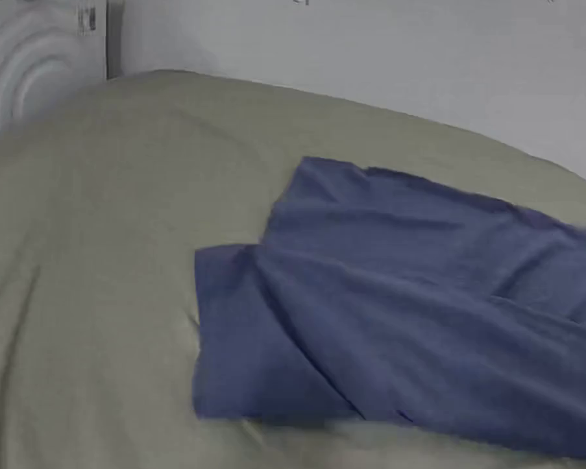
What is the depth value of the surface at (205,147), in mm? -> 497 mm, roughly.
Estimate the depth separation of the surface at (467,141) relative to the surface at (301,358). In mm, please. -> Around 603 mm, I think.
Which of the surface at (298,101) and the surface at (159,232) is at the front, depth-wise? -> It's the surface at (159,232).
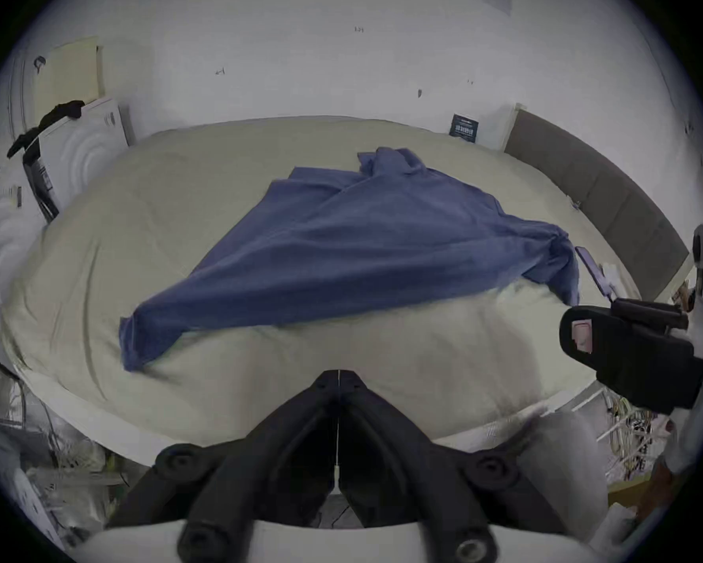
What is the depth value of the surface at (318,126), in mm? -> 668 mm, roughly.
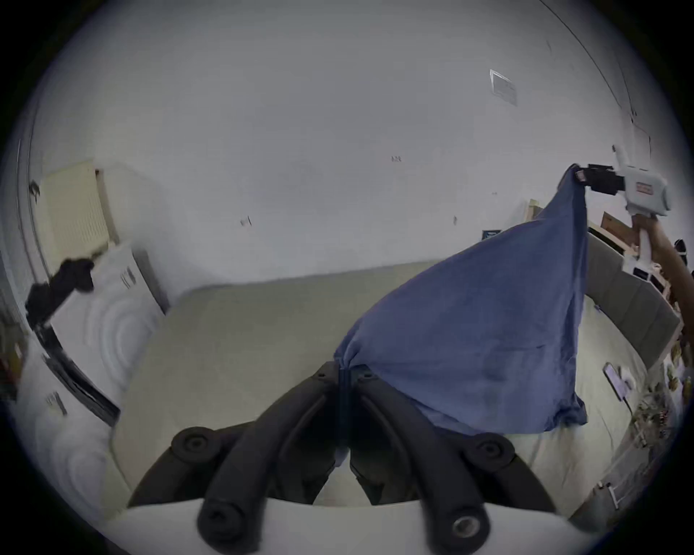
What is the depth value of the surface at (508,156), in mm? -> 750 mm, roughly.
